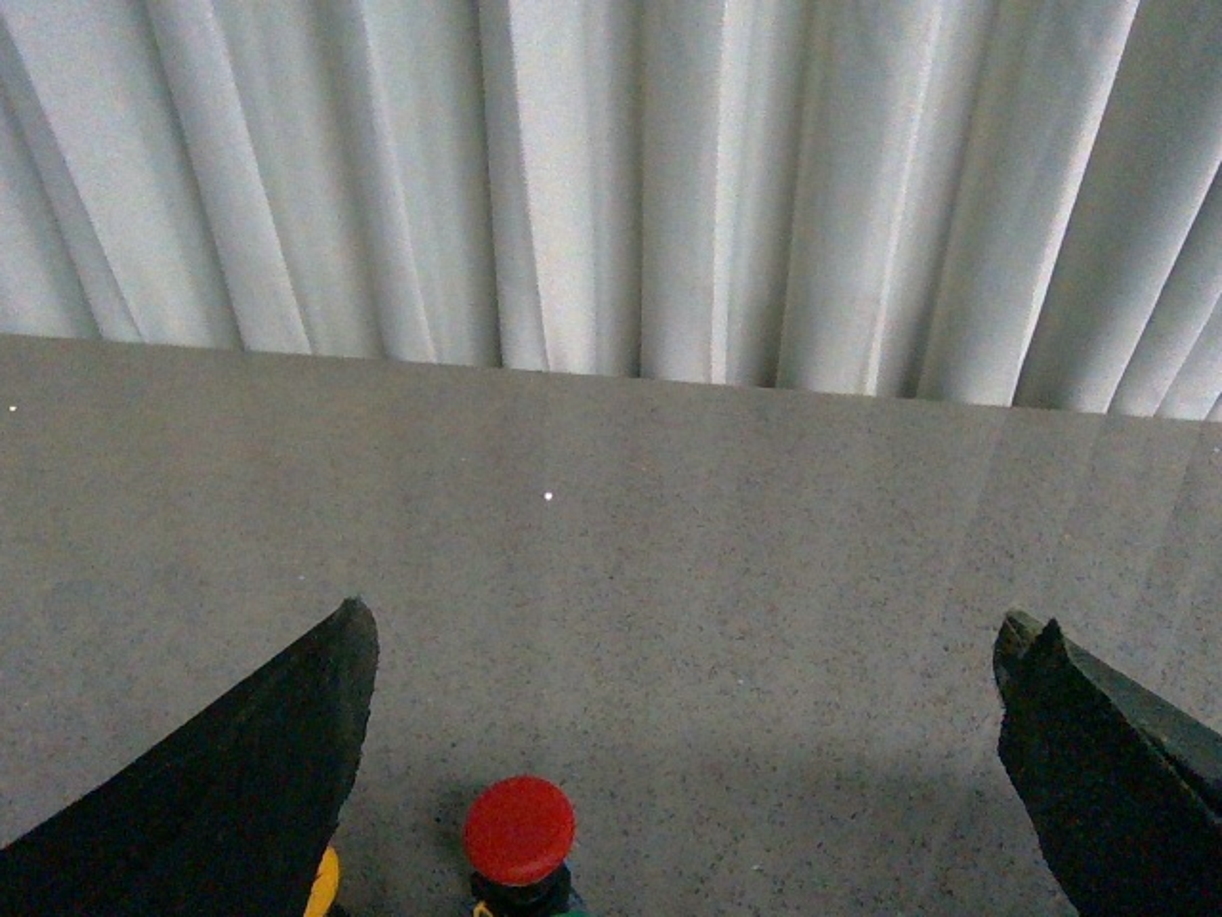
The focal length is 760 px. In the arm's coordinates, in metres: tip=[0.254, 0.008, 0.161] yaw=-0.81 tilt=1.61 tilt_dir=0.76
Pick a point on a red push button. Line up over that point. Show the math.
Red push button: pixel (518, 831)
Spot straight below the gripper: below the picture
Error right in the picture: about -0.035 m
Error up in the picture: about 0.088 m
Picture right, in the arm's axes = (cos(yaw), sin(yaw)) = (cos(-0.81), sin(-0.81)) = (0.689, -0.724)
Picture up, in the arm's axes = (-sin(yaw), cos(yaw)) = (0.724, 0.689)
Move = error right * picture right + error up * picture up = -0.035 * (0.689, -0.724) + 0.088 * (0.724, 0.689) = (0.040, 0.086) m
New position = tip + move = (0.254, 0.008) + (0.040, 0.086) = (0.294, 0.094) m
Distance to move = sqrt(0.040^2 + 0.086^2) = 0.095 m
Lined up before the move (within 0.02 m)? 0.095 >= 0.02, so no
